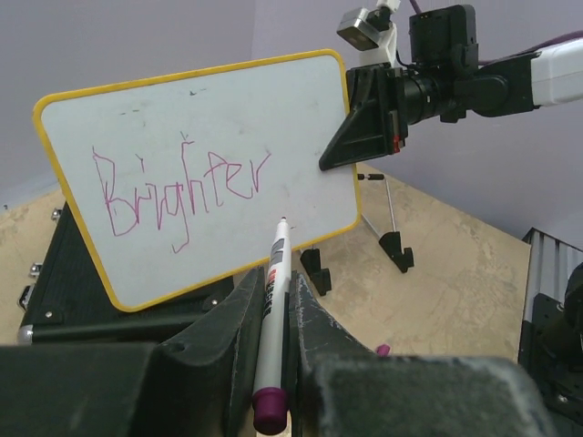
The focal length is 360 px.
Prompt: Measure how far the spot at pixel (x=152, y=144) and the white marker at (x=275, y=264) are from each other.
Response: 8.8 inches.

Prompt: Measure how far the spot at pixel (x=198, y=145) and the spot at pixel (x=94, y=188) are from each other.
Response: 3.8 inches.

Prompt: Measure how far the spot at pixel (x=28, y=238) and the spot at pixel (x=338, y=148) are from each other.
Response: 16.8 inches.

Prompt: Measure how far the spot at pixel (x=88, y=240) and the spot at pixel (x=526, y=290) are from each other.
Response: 25.1 inches.

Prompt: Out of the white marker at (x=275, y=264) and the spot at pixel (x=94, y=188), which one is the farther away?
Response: The spot at pixel (x=94, y=188).

